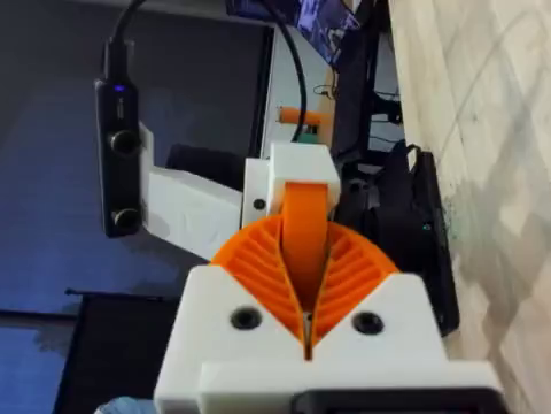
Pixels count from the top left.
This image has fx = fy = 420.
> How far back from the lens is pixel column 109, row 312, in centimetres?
around 180.9 centimetres
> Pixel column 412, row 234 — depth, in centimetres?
around 41.5 centimetres
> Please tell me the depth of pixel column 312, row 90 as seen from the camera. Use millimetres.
around 2537 millimetres
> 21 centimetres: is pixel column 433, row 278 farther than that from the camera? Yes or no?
yes
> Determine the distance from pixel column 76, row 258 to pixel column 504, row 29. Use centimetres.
around 225.0 centimetres
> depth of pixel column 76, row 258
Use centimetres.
around 220.0 centimetres
